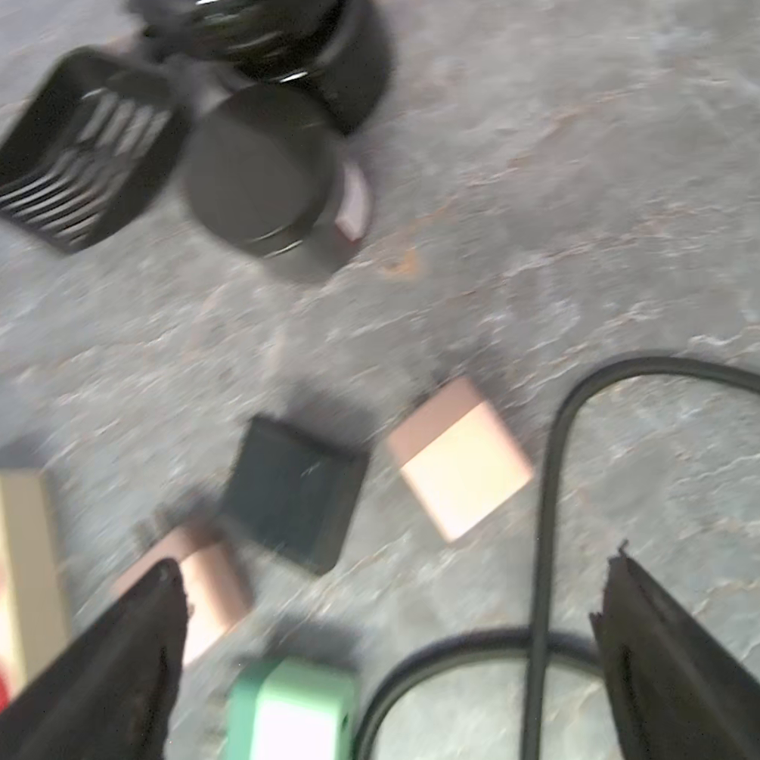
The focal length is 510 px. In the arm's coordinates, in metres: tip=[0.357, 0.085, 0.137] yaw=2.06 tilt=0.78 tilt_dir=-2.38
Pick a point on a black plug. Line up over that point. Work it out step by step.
Black plug: at (290, 490)
Going straight down, the gripper lands at: (461, 526)
Error right in the image ≈ -0.070 m
Error up in the image ≈ 0.011 m
Image right, in the arm's axes = (cos(yaw), sin(yaw)) = (cos(2.06), sin(2.06)) = (-0.470, 0.883)
Image up, in the arm's axes = (-sin(yaw), cos(yaw)) = (-0.883, -0.470)
Move = error right × image right + error up × image up = -0.070 × (-0.470, 0.883) + 0.011 × (-0.883, -0.470) = (0.023, -0.067) m
Target = tip + move = (0.357, 0.085) + (0.023, -0.067) = (0.380, 0.018) m
Length of the move = √(0.023² + (-0.067)²) = 0.071 m
Lined up already (within 0.02 m)? 0.071 ≥ 0.02, so no
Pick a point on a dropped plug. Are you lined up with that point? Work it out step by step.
Dropped plug: at (457, 460)
Going straight down, the gripper lands at: (461, 526)
Error right in the image ≈ 0.000 m
Error up in the image ≈ 0.023 m
Image right, in the arm's axes = (cos(yaw), sin(yaw)) = (cos(2.06), sin(2.06)) = (-0.470, 0.883)
Image up, in the arm's axes = (-sin(yaw), cos(yaw)) = (-0.883, -0.470)
Move = error right × image right + error up × image up = 0.000 × (-0.470, 0.883) + 0.023 × (-0.883, -0.470) = (-0.020, -0.011) m
Target = tip + move = (0.357, 0.085) + (-0.020, -0.011) = (0.337, 0.074) m
Length of the move = √((-0.020)² + (-0.011)²) = 0.023 m
Lined up (within 0.02 m)? 0.023 ≥ 0.02, so no
